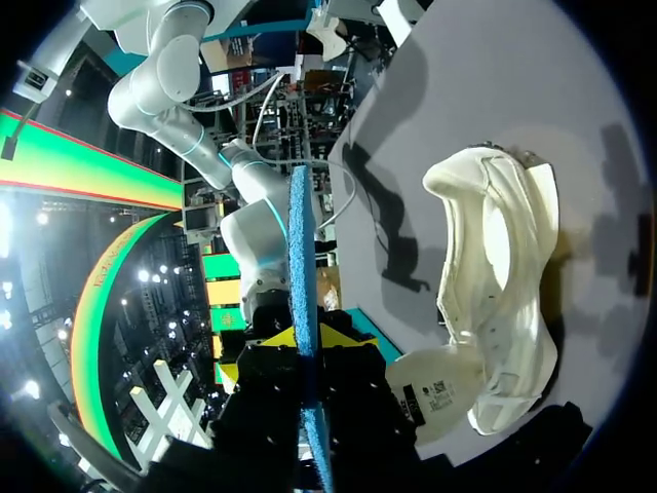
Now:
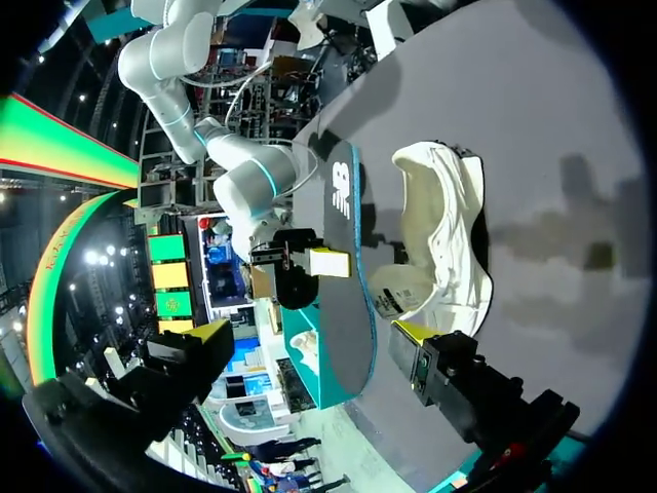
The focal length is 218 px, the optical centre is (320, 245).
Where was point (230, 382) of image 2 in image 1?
hidden
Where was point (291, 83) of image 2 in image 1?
[325, 96]
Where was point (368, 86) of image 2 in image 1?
[391, 84]
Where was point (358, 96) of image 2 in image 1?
[382, 97]
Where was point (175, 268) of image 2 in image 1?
[230, 285]
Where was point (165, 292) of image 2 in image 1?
[220, 308]
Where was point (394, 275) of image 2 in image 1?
[424, 362]
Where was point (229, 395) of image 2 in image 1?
hidden
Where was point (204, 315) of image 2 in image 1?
hidden
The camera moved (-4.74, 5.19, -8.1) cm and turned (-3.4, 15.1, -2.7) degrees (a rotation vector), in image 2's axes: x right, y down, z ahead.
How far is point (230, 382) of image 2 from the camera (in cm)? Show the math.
Same point in image 1: hidden, so can't triangulate
Depth by eye ≈ 491.0 cm
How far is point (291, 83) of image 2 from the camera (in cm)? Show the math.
Same point in image 1: (325, 96)
Lens distortion: too large to triangulate
Depth by eye ≈ 225.8 cm
